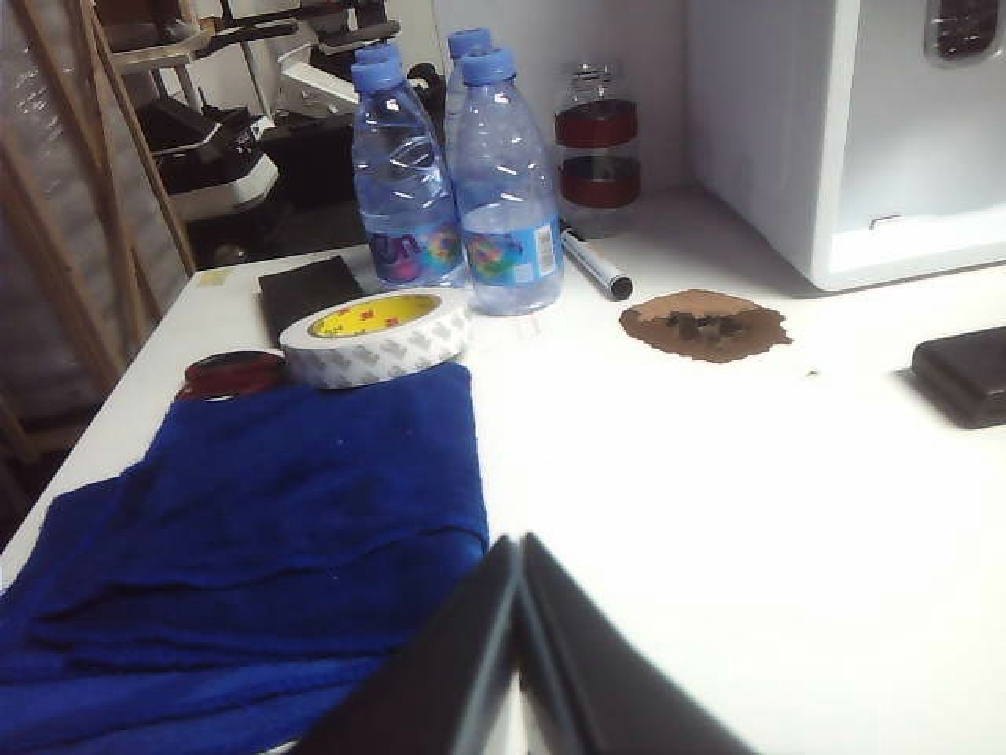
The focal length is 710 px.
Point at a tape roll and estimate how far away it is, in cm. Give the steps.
Location: (385, 337)
Endpoints: (287, 361), (469, 315)
Apparent size = √((469 - 287)² + (361 - 315)²) = 188 px
Physical size ≈ 11.1 cm
Depth = focal length · physical size / apparent size = 710 · 11.1 / 188 = 41.9 cm
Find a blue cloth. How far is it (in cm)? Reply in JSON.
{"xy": [205, 596], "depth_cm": 27.8}
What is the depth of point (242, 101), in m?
3.27
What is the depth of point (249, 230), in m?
2.29
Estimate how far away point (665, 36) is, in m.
0.58
